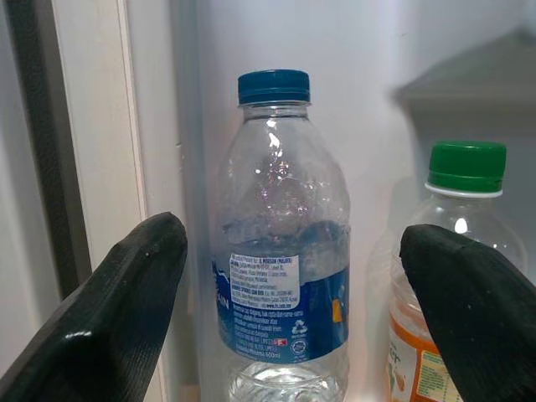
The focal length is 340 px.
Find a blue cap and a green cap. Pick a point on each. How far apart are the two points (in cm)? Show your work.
Blue cap: at (269, 85), depth ≈ 12.6 cm
Green cap: at (462, 165), depth ≈ 13.3 cm
Gap across the image ≈ 8.2 cm
Depth gap = 13.3 − 12.6 = 0.7 cm
Total distance = √(gap across the image² + depth gap²) = √(8.2² + 0.7²) = 8.2 cm
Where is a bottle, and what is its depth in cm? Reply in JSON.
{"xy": [281, 260], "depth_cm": 13.3}
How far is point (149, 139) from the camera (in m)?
0.116
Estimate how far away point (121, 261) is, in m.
0.069
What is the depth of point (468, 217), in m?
0.142
